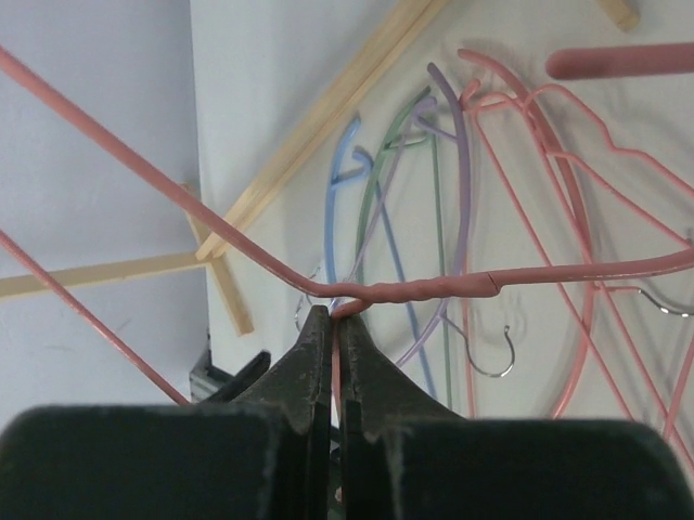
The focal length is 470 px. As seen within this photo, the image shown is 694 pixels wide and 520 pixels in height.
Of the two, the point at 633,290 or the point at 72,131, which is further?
the point at 72,131

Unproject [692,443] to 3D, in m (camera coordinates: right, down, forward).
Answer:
(0.259, 0.138, 0.350)

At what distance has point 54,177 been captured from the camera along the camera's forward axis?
0.667 m

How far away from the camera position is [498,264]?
43.2 centimetres

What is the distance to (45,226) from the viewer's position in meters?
0.668

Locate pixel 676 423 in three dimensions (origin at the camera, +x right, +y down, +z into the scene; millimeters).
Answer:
(251, 124, 355)

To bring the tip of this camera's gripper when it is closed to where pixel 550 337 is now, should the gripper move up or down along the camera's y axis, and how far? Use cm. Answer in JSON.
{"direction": "down", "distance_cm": 5.1}

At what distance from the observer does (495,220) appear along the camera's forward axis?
1.401 ft

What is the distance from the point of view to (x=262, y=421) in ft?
0.108

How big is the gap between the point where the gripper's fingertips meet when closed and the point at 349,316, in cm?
2.0

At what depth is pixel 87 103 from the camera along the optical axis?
2.244ft

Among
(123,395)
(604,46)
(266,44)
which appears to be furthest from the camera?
(123,395)

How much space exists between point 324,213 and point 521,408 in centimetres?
30.3

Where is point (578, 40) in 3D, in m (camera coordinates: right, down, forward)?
(0.178, -0.169, 0.358)

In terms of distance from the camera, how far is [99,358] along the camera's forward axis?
0.753m

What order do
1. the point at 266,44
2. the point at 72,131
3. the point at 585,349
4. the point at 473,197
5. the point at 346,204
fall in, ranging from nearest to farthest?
the point at 585,349 → the point at 473,197 → the point at 346,204 → the point at 266,44 → the point at 72,131

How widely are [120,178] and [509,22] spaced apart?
0.607 m

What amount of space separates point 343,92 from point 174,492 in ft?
1.696

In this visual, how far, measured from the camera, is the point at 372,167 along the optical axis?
19.97 inches

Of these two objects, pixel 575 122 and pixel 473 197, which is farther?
pixel 473 197

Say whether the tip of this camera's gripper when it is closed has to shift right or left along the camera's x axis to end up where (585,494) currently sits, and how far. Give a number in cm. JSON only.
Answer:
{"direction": "right", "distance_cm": 1.9}

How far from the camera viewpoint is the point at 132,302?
2.563 feet

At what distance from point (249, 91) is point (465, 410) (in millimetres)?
482

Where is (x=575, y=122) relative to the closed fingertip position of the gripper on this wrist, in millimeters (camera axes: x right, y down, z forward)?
(183, -125, 219)

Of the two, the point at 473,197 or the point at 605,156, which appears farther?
the point at 473,197

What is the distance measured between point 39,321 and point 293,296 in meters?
0.387

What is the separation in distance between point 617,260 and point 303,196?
1.177 feet
